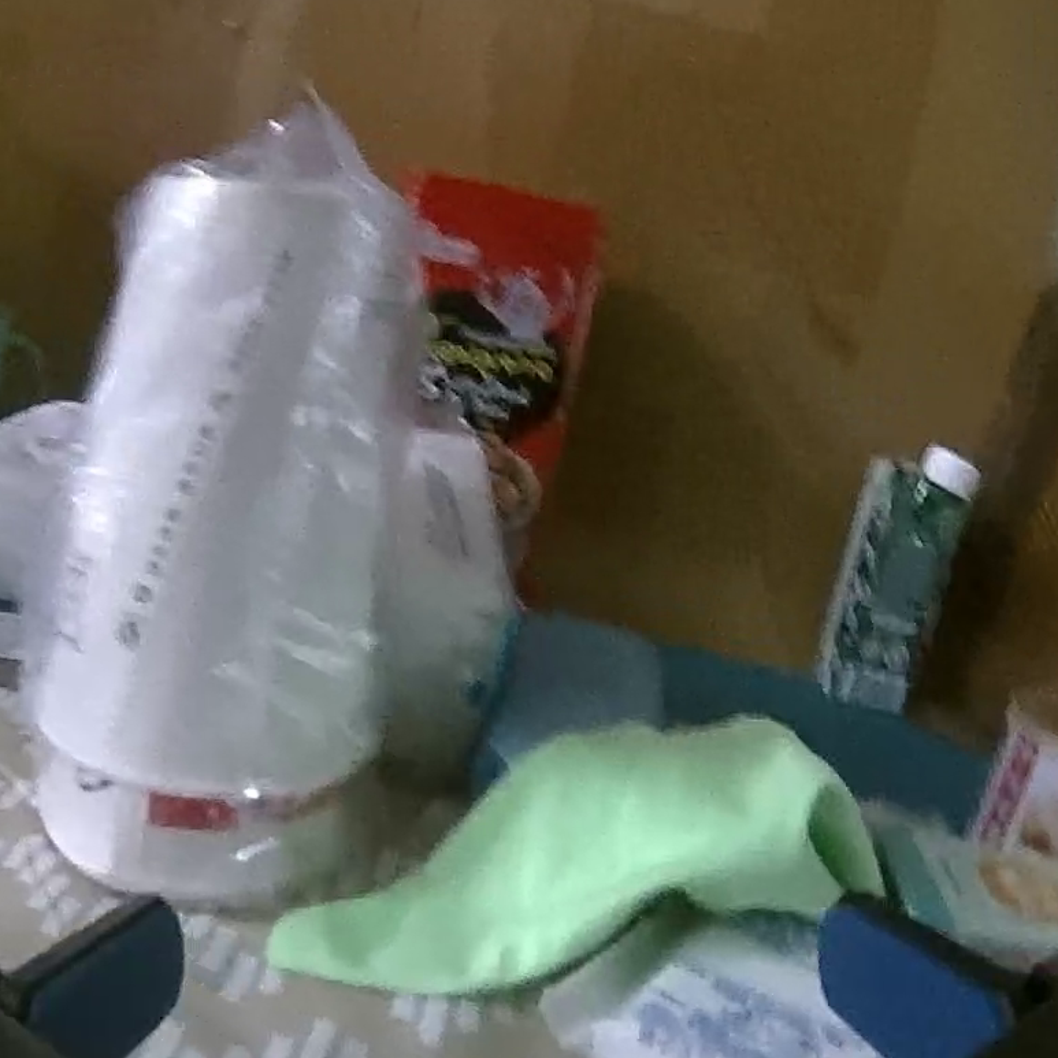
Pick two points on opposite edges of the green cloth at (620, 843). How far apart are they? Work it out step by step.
Real size: about 12.5 cm
Edges: (280, 922), (848, 791)
Apparent size = sqrt((848 - 280)^2 + (922 - 791)^2) = 583 px
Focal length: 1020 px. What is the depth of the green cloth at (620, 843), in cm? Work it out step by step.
Distance = focal length * real size / apparent size = 1020 * 12.5 / 583 = 21.9 cm
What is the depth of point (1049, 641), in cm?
51.8
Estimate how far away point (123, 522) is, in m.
0.194
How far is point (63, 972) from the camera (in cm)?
10.1
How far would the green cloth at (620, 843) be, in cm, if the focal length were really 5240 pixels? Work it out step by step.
Distance = focal length * real size / apparent size = 5240 * 12.5 / 583 = 112.3 cm
